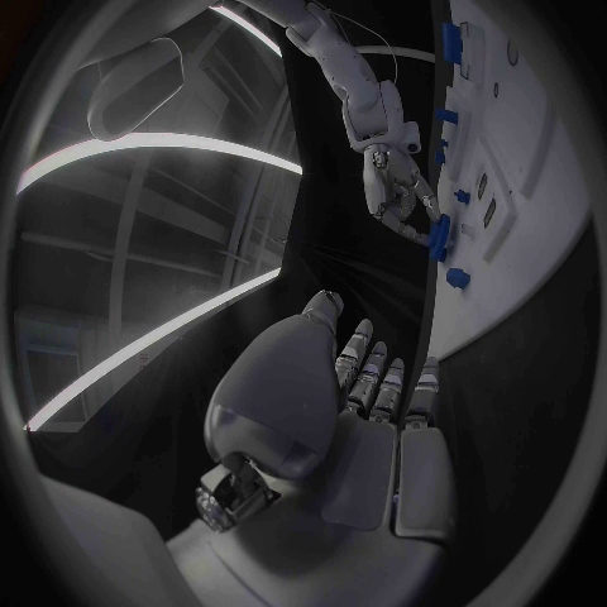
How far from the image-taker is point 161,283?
1673mm

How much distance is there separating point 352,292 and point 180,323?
1406 millimetres

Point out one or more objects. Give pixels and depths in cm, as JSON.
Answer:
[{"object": "gear", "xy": [439, 237], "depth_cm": 20.6}]

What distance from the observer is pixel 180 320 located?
1206mm

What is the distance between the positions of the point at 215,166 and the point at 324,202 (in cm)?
163.7

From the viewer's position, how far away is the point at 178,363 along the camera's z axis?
0.70 m

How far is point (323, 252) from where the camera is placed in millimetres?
1394

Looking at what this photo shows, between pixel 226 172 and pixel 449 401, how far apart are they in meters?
2.79

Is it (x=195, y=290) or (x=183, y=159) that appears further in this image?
(x=195, y=290)

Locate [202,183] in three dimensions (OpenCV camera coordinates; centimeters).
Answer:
(-134.9, -127.1, 178.6)

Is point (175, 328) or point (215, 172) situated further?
point (215, 172)

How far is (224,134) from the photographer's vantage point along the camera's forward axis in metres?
1.82

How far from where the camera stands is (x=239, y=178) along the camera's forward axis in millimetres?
2228

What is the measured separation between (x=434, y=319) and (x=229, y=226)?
8.786 ft

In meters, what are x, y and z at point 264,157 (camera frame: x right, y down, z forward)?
(-0.487, -1.391, 1.693)

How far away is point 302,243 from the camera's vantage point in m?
1.54

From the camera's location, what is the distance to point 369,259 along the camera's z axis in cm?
117.0
